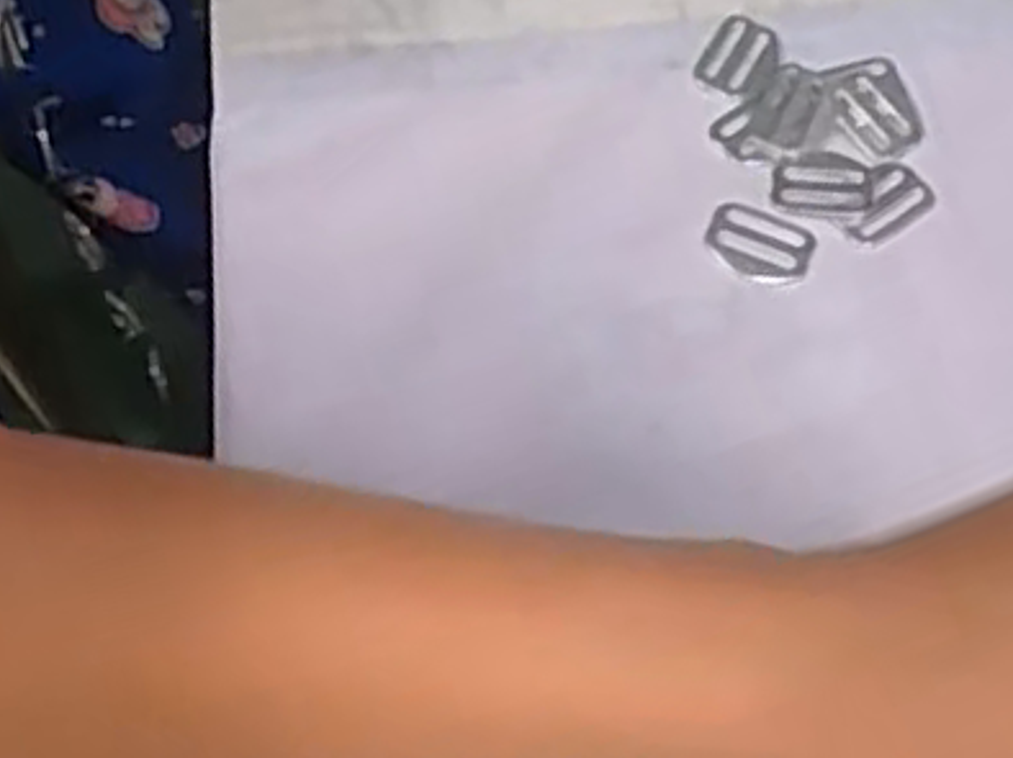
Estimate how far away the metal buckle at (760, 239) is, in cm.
47.6
